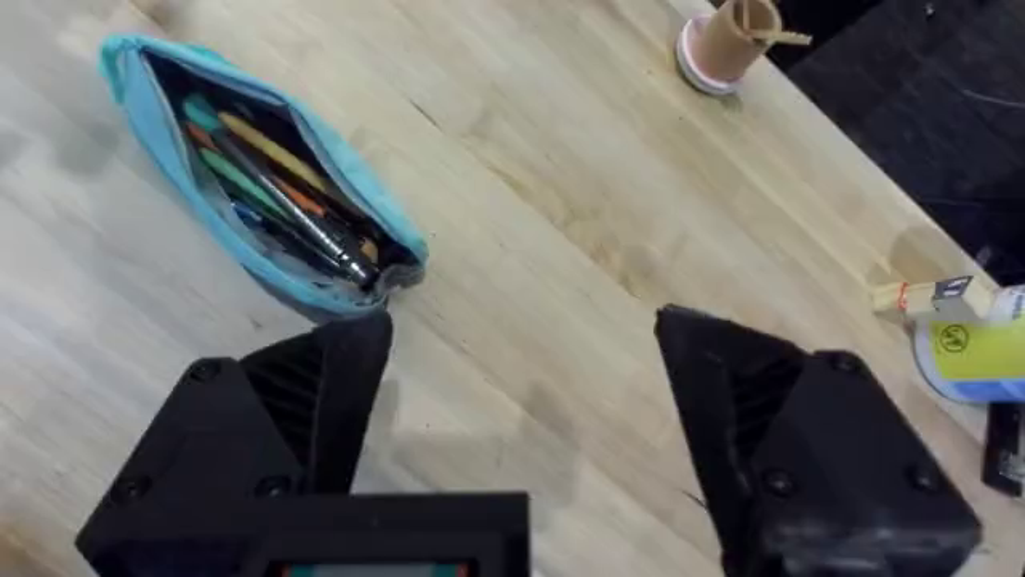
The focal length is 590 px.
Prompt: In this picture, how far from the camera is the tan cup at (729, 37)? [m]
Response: 0.521 meters

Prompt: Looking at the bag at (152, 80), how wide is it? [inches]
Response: 3.7 inches

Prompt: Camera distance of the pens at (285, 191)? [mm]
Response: 398 millimeters

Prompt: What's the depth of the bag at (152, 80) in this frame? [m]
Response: 0.335 meters

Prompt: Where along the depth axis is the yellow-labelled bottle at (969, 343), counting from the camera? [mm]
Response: 546 millimeters

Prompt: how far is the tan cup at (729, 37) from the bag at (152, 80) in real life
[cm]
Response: 44.9 centimeters

